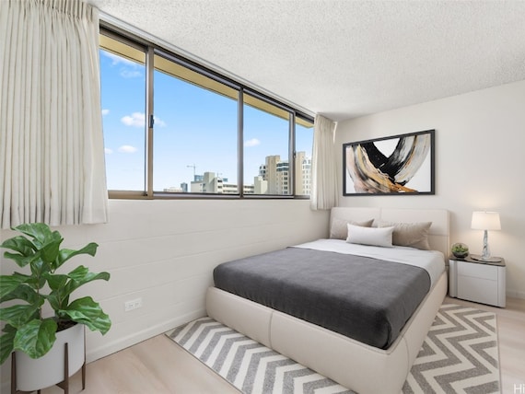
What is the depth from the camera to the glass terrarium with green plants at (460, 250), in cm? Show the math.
Edge pixels: (451, 250), (468, 250)
Actual span parallel to the image plane ≈ 20.8 cm
Span in pixels = 468 - 451 = 17 px
Focal length ≈ 260 px
Depth = focal length × actual span / span in pixels = 260 × 20.8 / 17 = 318.1 cm
